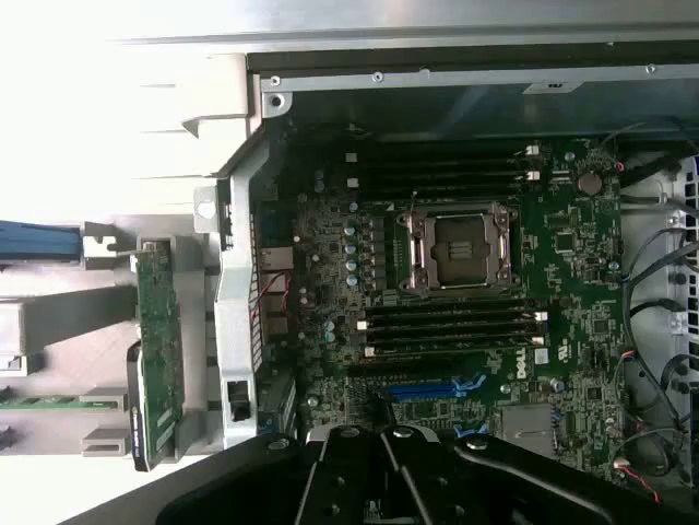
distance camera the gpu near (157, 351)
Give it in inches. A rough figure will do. 12 inches
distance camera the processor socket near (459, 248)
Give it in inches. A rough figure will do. 14 inches
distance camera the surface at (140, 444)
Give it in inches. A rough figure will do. 12 inches
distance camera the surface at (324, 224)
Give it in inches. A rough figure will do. 14 inches
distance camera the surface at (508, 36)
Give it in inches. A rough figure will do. 15 inches
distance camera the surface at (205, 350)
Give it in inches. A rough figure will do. 15 inches
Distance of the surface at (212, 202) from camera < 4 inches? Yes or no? no
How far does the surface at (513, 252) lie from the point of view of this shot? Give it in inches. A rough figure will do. 14 inches
